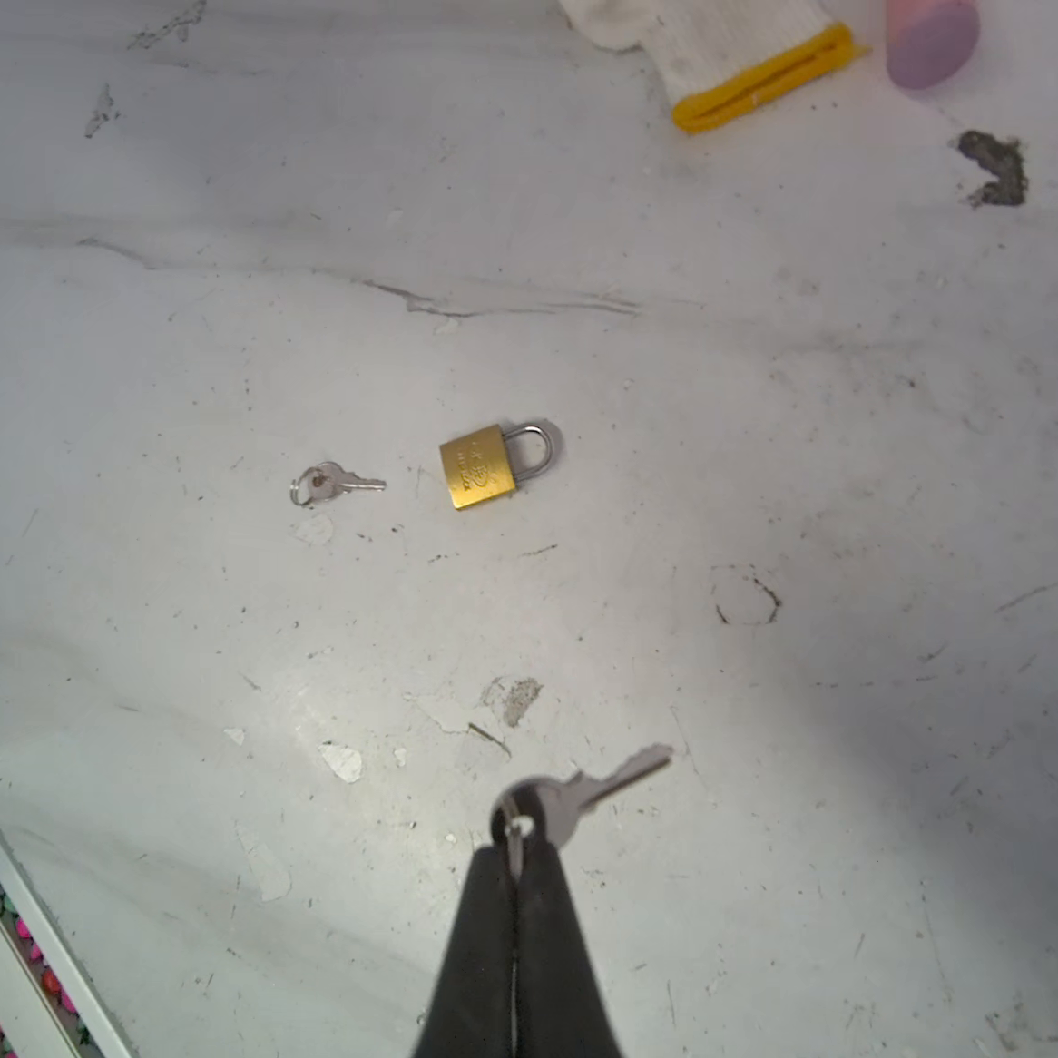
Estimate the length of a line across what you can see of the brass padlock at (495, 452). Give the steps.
Real size ≈ 2.4 cm
Opposite edges: (487, 428), (509, 492)
Size in pixels = √((509 - 487)² + (492 - 428)²) = 68 px
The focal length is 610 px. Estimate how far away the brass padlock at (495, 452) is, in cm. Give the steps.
Depth = focal length · real size / size in pixels = 610 · 2.4 / 68 = 21.5 cm
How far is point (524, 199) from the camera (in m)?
0.25
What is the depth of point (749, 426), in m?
0.22
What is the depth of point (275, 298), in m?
0.27
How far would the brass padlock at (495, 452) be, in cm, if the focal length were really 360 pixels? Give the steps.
Depth = focal length · real size / size in pixels = 360 · 2.4 / 68 = 12.7 cm
